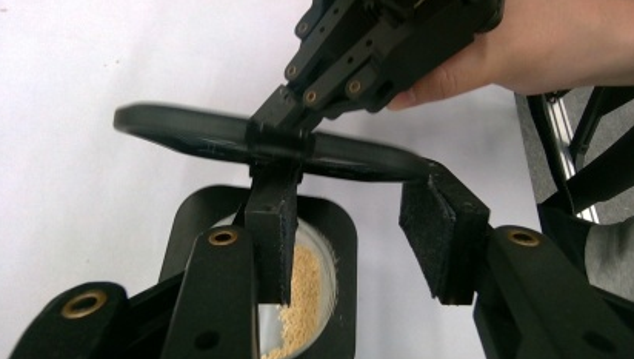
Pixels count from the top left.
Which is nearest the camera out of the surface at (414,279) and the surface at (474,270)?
Should be the surface at (474,270).
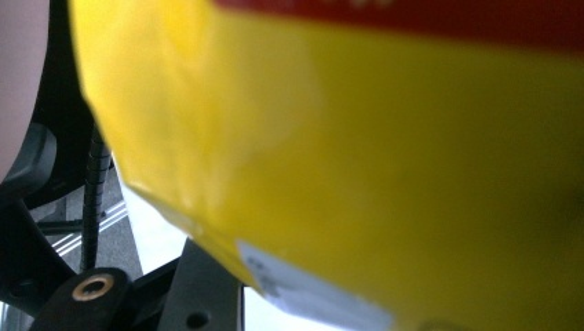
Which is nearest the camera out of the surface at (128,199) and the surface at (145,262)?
Should be the surface at (145,262).
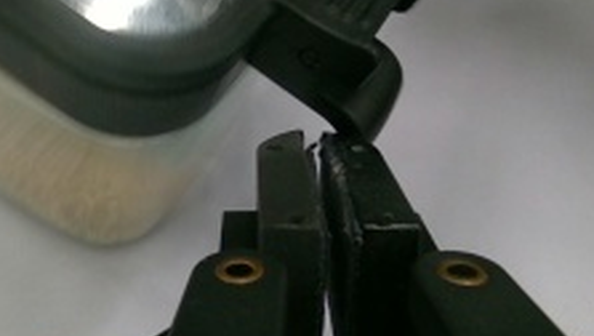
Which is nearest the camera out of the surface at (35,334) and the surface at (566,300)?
Should be the surface at (35,334).
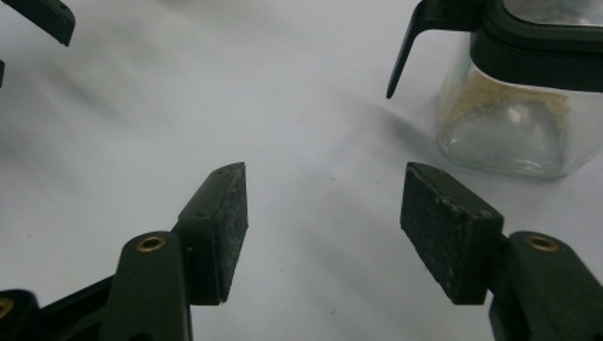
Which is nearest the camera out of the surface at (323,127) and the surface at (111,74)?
Should be the surface at (323,127).
